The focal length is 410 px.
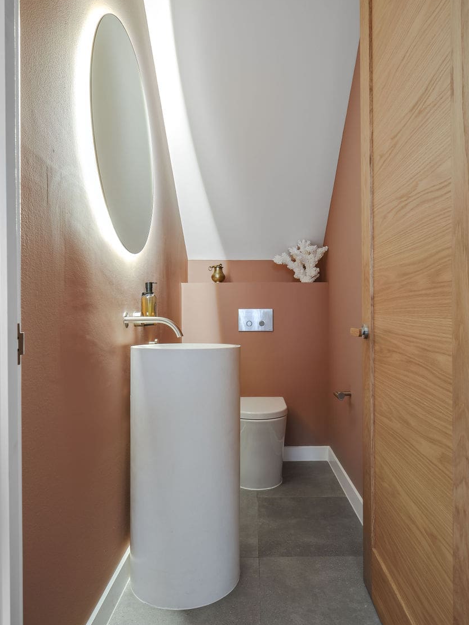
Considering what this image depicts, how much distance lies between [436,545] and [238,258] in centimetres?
230

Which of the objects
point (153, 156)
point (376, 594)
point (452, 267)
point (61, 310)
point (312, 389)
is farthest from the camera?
point (312, 389)

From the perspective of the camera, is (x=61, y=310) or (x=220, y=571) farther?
(x=220, y=571)

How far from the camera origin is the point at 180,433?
125cm

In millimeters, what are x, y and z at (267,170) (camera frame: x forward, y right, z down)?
(2471, 198, -842)

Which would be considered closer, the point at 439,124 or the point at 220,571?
the point at 439,124

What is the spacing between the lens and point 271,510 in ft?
6.27

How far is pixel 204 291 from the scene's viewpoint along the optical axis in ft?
8.93

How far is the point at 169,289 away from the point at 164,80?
107 centimetres

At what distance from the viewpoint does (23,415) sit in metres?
0.81

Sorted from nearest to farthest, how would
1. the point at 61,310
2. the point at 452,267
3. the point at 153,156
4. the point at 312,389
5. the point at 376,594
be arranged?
1. the point at 452,267
2. the point at 61,310
3. the point at 376,594
4. the point at 153,156
5. the point at 312,389

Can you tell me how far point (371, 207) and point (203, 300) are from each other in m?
1.57

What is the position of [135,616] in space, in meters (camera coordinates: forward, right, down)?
(1.23, -0.30, 0.92)

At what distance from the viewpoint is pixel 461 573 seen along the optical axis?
731 mm

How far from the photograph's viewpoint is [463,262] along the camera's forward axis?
2.42 ft

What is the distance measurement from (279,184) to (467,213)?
191 cm

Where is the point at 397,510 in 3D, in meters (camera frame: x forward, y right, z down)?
(1.07, 0.43, 0.53)

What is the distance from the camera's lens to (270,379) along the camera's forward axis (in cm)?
269

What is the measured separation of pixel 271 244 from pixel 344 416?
4.12 ft

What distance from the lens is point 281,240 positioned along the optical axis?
2.82 meters

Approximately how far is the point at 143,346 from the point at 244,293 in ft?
4.66

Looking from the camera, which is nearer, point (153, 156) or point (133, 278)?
point (133, 278)

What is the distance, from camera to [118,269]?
1.43m
